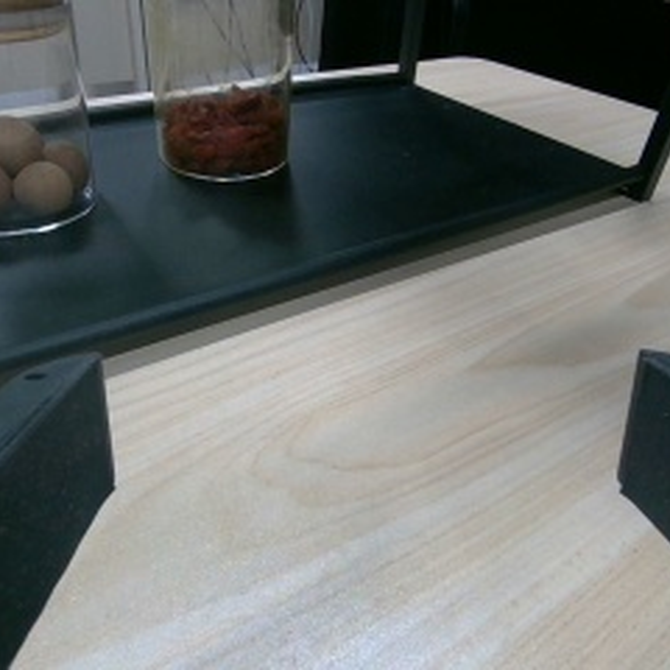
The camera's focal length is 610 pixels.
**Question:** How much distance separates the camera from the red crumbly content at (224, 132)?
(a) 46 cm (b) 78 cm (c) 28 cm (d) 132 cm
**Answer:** c

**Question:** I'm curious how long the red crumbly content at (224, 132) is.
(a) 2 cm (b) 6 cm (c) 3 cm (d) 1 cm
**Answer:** b

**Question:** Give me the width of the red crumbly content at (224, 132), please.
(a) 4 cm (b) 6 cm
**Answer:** a

